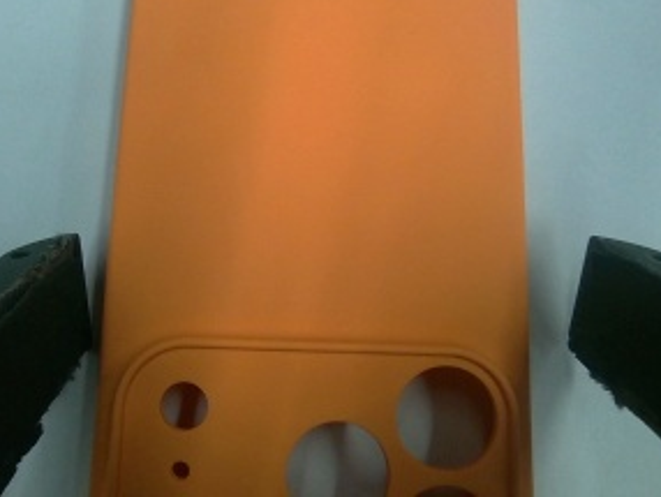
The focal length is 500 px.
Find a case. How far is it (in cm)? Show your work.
Position in the image: (320, 174)
Endpoints: (112, 219), (523, 219)
Span in pixels = 523 - 112 = 411 px
Physical span ≈ 7.4 cm
Distance = focal length × physical span / span in pixels = 500 × 7.4 / 411 = 9.0 cm
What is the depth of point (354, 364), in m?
0.084
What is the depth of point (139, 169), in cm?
8.9
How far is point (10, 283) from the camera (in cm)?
6.8
